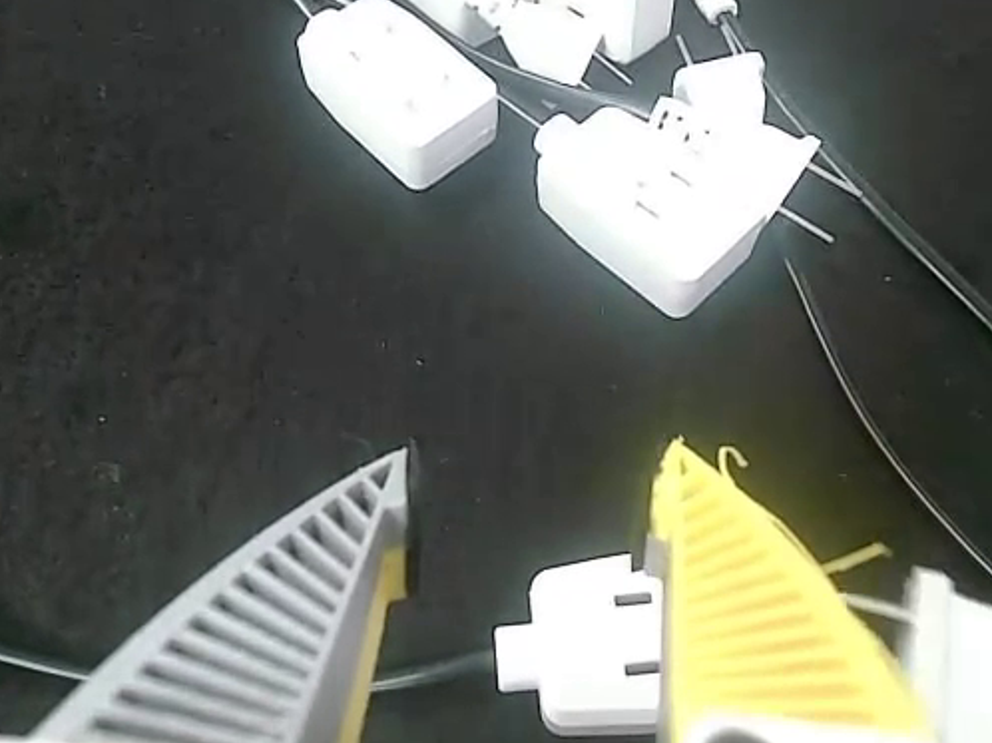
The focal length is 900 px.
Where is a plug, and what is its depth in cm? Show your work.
Position in the image: (397, 88)
Endpoints: (319, 13), (472, 155)
Span in pixels = √((472 - 319)² + (155 - 13)²) = 209 px
Physical span ≈ 5.5 cm
Depth = focal length · physical span / span in pixels = 900 · 5.5 / 209 = 23.7 cm
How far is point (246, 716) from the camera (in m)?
0.08
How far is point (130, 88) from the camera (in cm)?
23.7
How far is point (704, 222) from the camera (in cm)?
20.0
